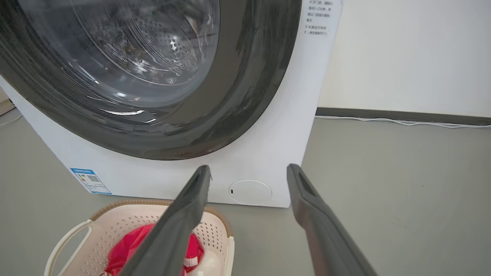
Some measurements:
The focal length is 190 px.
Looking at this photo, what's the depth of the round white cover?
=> 489 mm
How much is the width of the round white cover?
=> 111 mm
